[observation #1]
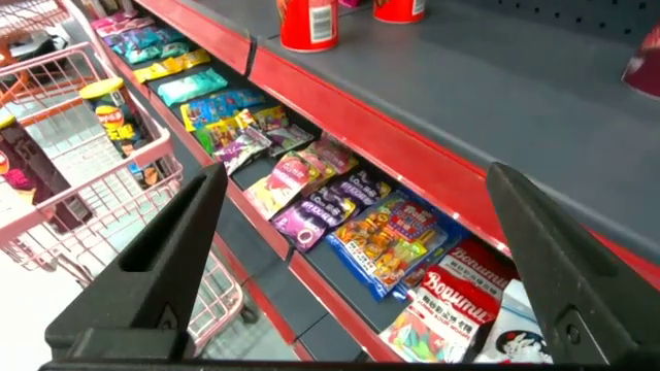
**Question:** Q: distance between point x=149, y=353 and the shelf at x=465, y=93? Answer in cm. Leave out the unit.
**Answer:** 29.9

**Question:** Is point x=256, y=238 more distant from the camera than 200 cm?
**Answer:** No

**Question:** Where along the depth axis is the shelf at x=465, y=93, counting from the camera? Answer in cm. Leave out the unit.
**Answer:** 29.5

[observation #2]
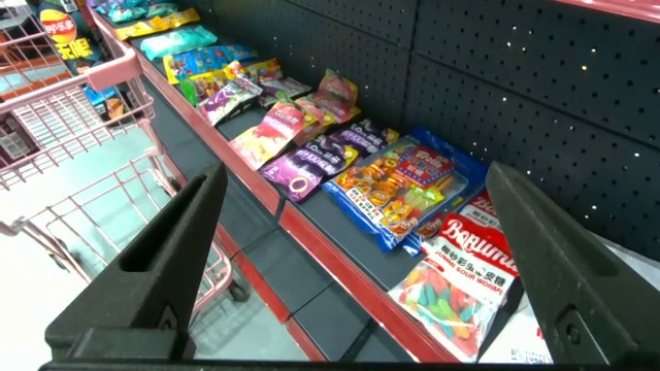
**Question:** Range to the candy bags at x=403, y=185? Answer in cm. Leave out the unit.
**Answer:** 54.4

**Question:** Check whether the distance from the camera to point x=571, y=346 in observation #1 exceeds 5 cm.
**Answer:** Yes

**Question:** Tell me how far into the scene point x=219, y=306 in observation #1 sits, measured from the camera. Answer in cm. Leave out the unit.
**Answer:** 109.7

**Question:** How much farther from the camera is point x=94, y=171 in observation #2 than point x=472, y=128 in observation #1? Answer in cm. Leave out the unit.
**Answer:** 117.9

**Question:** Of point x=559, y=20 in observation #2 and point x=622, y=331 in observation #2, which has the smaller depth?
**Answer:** point x=622, y=331 in observation #2

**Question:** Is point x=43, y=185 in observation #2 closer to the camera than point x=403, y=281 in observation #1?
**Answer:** No

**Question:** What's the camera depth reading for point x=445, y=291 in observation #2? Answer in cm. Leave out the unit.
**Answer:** 43.5

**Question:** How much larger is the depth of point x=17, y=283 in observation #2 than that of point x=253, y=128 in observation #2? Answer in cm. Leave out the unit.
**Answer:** 34.5

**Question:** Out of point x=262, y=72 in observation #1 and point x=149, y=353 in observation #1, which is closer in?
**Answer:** point x=149, y=353 in observation #1

